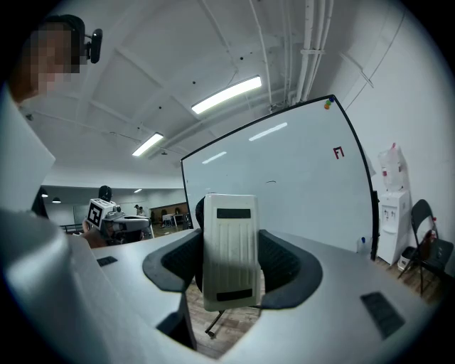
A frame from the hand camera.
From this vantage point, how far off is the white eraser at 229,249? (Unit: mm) The camera is separated from the white eraser at 229,249 by 86 mm.
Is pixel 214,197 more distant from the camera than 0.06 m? Yes.
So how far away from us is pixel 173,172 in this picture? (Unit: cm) Looking through the camera, pixel 173,172 is about 532.3 cm away.
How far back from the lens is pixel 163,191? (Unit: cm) The camera is separated from pixel 163,191 by 563.0 cm.
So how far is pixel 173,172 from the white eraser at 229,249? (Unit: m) As the crow flies, pixel 173,172 to the white eraser at 229,249 is 5.999 m.
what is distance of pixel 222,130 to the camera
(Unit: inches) Pixel 222,130 has a depth from the camera of 147.5 in.
